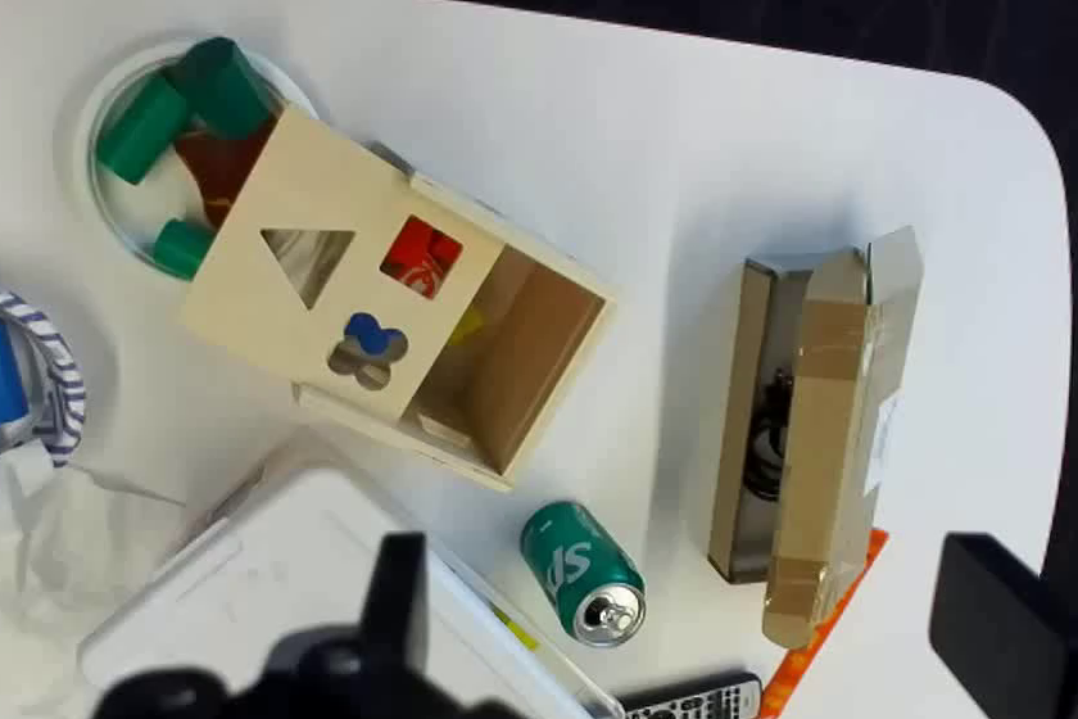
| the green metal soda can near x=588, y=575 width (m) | 0.062 |
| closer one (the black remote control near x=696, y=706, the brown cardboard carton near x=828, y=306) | brown cardboard carton |
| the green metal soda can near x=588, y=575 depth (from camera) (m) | 0.654 |
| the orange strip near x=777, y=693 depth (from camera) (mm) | 897 |
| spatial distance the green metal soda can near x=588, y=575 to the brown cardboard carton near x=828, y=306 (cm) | 24.1 |
